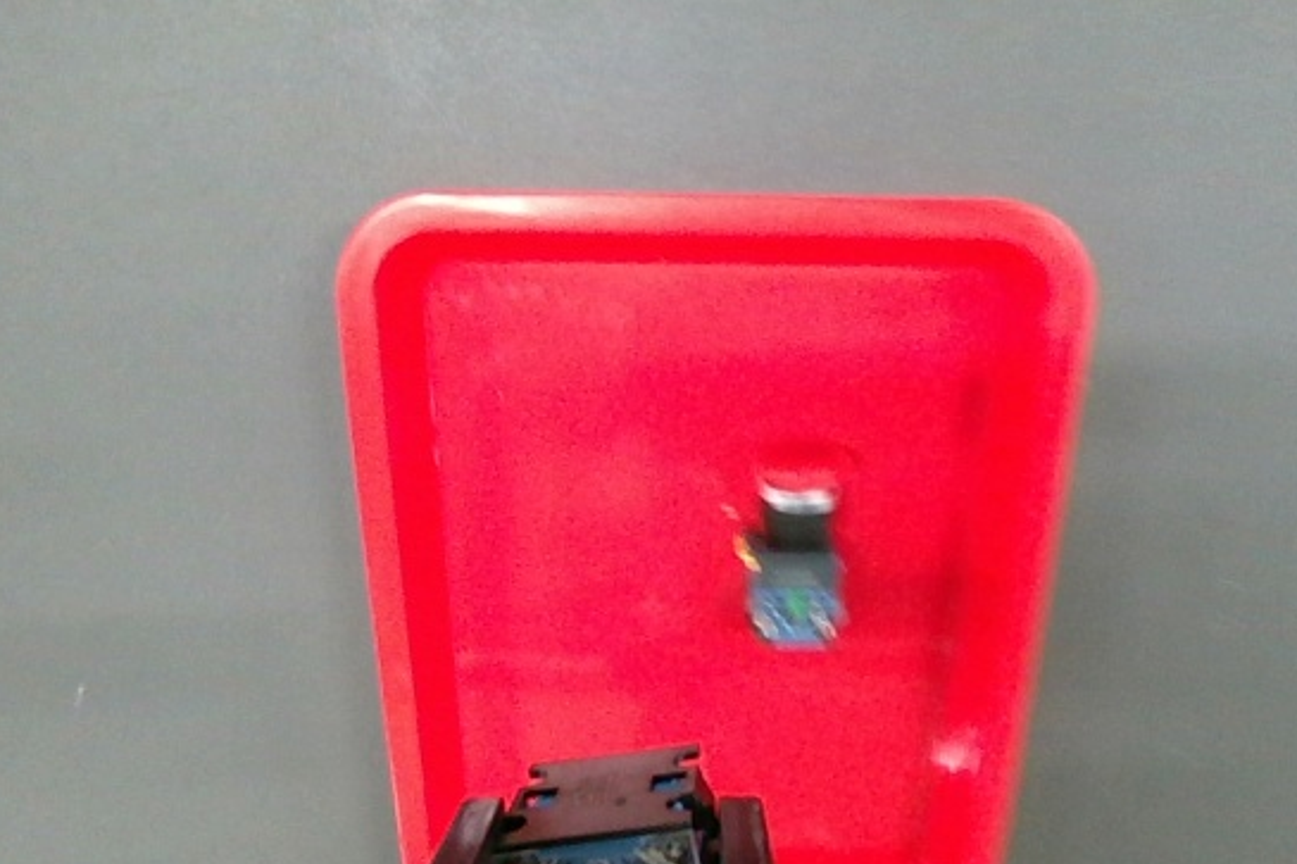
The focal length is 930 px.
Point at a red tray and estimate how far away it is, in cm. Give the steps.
Pixel: (581, 370)
Opposite edges: (367, 558), (1050, 570)
Size in pixels = sqrt((1050 - 367)**2 + (570 - 558)**2) = 683 px
True size ~ 26.5 cm
Depth = focal length * true size / size in pixels = 930 * 26.5 / 683 = 36.1 cm
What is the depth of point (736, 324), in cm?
35.1
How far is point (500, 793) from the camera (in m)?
0.43
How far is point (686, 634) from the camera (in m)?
0.40
